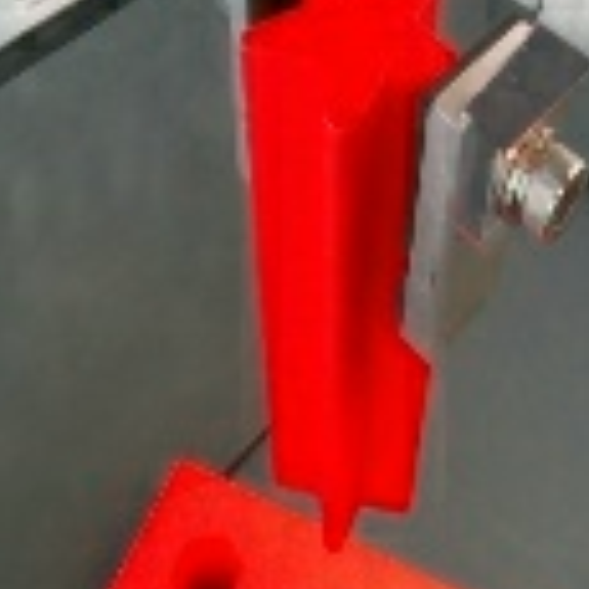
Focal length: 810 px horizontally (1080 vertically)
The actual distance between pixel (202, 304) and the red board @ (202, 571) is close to 12.5 cm.
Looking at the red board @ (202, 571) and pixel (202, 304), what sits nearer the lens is the red board @ (202, 571).
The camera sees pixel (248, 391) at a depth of 49.9 cm.
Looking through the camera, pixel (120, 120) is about 46.9 cm away.
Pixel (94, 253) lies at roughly 45.3 cm from the camera.
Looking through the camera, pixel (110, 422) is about 45.0 cm away.
